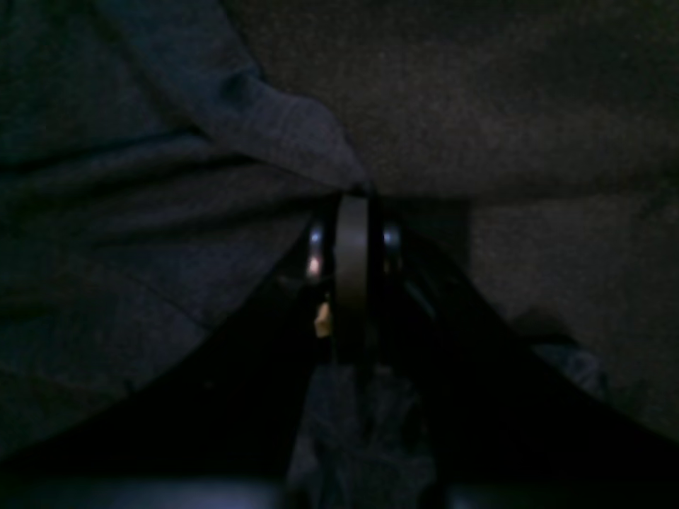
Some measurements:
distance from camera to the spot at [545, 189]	0.12 m
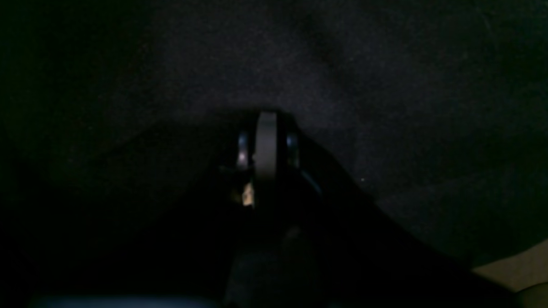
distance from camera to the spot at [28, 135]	0.11 m
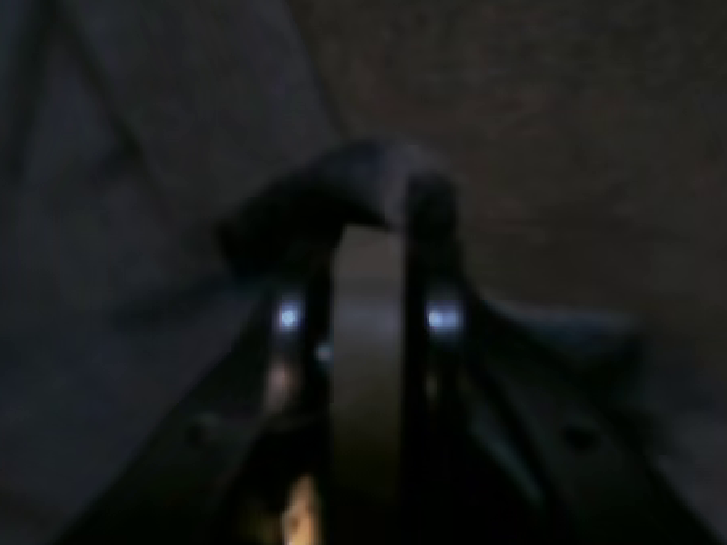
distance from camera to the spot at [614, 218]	0.16 m
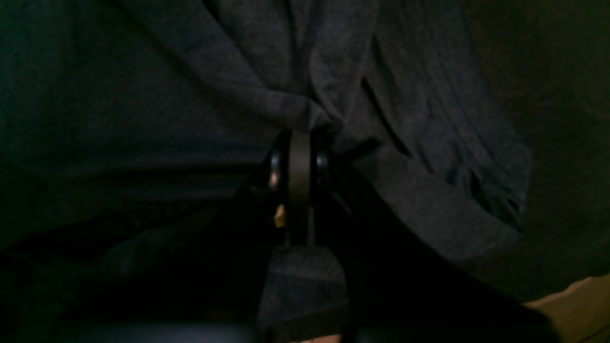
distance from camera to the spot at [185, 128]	0.13 m
